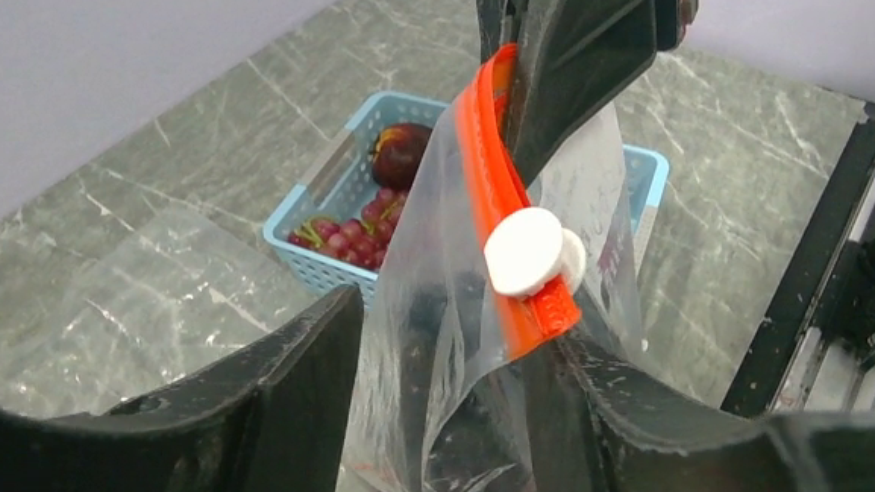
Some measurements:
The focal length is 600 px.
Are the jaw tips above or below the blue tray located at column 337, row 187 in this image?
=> In the image, the jaw tips are below the blue tray located at column 337, row 187.
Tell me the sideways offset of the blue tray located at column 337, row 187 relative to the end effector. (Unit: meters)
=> 0.12 m to the left, approximately.
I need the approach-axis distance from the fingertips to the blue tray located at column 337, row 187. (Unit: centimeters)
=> Estimated 31 cm.
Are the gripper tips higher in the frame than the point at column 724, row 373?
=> Yes.
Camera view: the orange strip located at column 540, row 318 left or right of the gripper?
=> That's right.
